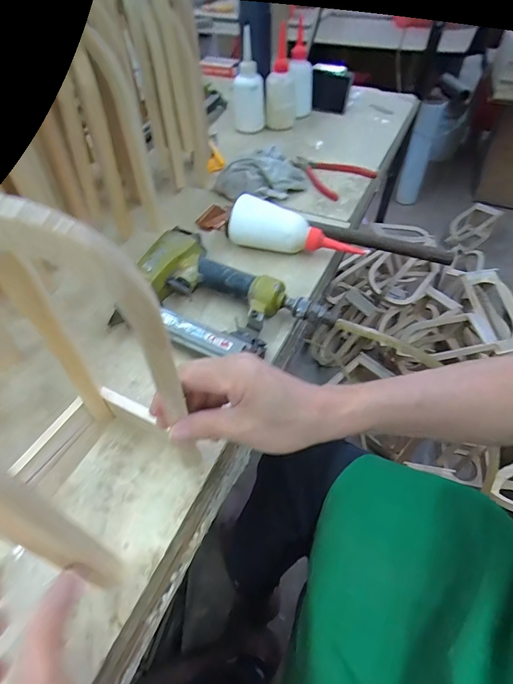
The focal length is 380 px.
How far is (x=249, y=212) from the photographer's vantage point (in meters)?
0.51

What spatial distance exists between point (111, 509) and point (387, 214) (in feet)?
6.52

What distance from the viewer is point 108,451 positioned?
1.115 ft

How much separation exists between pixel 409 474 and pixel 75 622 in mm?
352

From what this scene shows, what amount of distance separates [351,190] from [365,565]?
542 millimetres

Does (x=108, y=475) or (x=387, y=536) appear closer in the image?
(x=108, y=475)

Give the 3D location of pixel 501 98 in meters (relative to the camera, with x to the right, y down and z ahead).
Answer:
(0.880, -0.872, 1.363)

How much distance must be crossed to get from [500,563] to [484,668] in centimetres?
11.9

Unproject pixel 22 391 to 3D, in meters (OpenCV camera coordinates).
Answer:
(-0.227, 0.048, 0.369)

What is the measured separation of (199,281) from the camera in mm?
451

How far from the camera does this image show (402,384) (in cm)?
29.8

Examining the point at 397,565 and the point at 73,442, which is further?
the point at 397,565

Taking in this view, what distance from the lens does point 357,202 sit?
2.030 feet

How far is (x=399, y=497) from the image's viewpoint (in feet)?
1.40

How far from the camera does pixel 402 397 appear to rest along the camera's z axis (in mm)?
290

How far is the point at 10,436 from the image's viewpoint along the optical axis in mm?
348

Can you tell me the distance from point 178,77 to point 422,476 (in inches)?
23.97

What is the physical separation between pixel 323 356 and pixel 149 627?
100.4 centimetres

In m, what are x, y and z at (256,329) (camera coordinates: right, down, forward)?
(0.000, -0.014, 0.422)

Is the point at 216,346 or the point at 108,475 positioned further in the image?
the point at 216,346

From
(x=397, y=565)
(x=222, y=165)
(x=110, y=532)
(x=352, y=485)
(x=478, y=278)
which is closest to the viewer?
(x=110, y=532)

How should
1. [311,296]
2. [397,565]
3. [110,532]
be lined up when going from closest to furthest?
[110,532] < [397,565] < [311,296]

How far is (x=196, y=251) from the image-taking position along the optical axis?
1.517 ft
